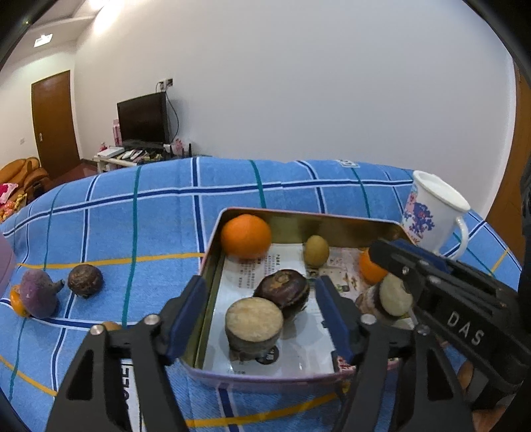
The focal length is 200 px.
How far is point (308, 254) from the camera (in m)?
0.193
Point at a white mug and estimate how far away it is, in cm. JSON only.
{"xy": [428, 213], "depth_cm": 18.5}
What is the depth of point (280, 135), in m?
1.159
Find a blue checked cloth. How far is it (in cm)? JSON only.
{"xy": [132, 216], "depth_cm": 20.7}
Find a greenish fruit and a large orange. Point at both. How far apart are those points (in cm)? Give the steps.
Greenish fruit: pixel (317, 251), depth ~ 18.9 cm
Large orange: pixel (246, 236), depth ~ 17.4 cm
Difference in the image plane ~ 6.9 cm
Depth difference = 18.9 - 17.4 = 1.5 cm
Distance = sqrt(difference in the image plane**2 + depth difference**2) = sqrt(6.9**2 + 1.5**2) = 7.1 cm
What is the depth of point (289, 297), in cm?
13.7
